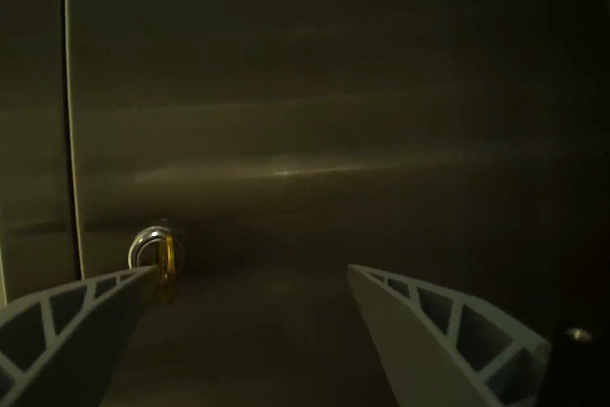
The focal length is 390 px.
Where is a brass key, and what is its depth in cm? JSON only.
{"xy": [166, 267], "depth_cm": 13.6}
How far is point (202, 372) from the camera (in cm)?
14.5
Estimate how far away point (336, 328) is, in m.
0.164
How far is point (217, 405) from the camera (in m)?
0.146
